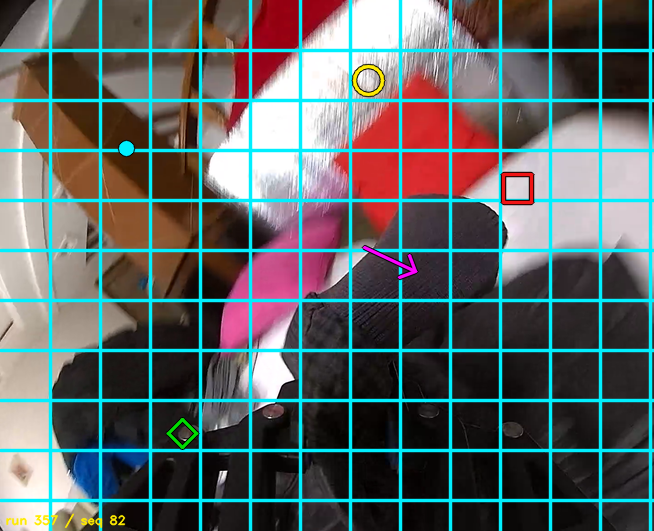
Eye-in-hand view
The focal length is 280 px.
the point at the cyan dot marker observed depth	83.7 centimetres
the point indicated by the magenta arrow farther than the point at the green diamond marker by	2.8 centimetres
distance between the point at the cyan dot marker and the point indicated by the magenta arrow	121.7 centimetres
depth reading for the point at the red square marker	38.0 centimetres
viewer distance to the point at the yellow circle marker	66.2 centimetres
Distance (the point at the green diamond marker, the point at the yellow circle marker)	84.2 centimetres
